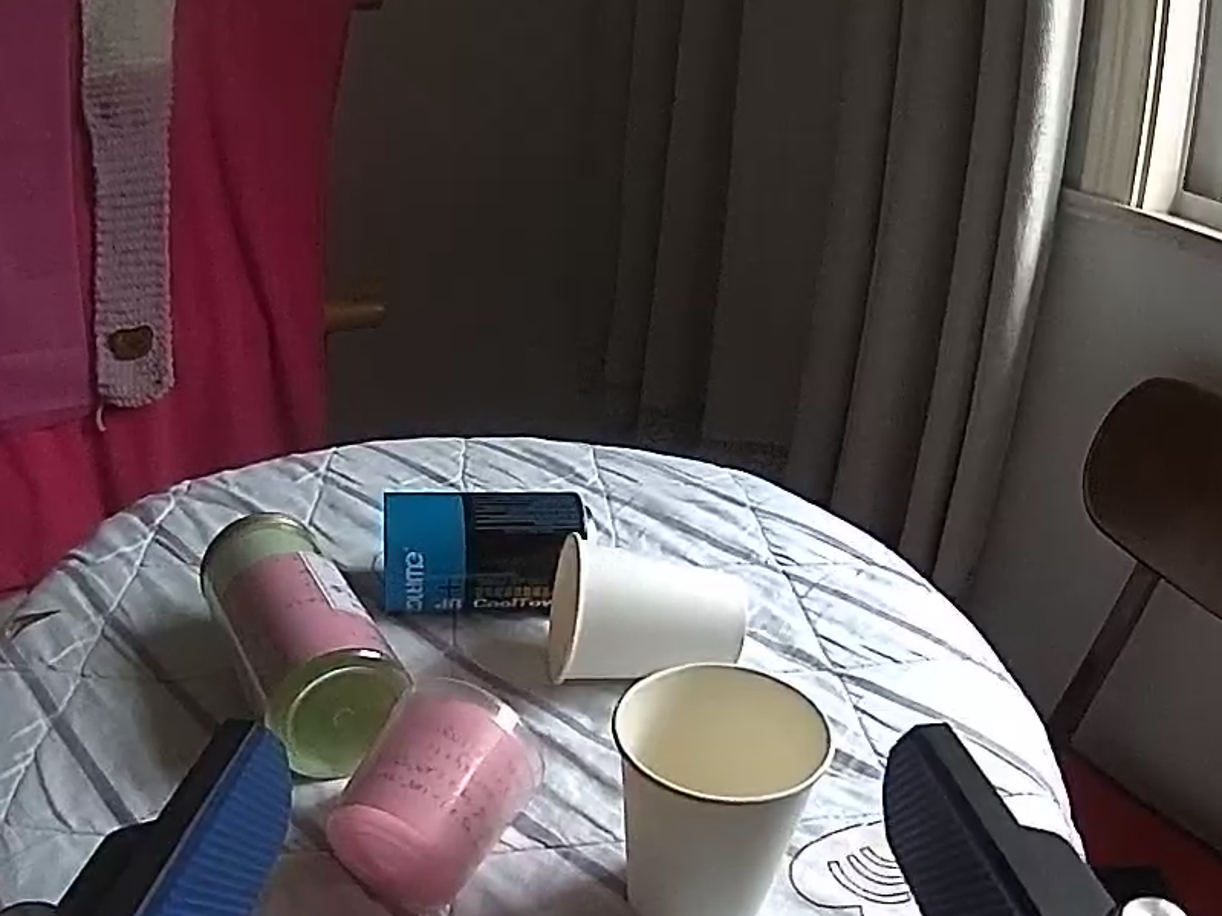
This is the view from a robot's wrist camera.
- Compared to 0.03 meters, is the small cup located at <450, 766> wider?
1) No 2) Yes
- 2
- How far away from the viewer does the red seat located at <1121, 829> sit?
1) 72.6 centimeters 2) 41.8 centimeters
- 1
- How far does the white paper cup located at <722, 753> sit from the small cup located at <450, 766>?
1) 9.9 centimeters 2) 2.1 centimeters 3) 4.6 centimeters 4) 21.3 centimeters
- 1
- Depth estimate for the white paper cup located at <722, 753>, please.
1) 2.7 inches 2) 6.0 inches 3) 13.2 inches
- 3
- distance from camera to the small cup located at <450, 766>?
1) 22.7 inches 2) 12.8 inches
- 2
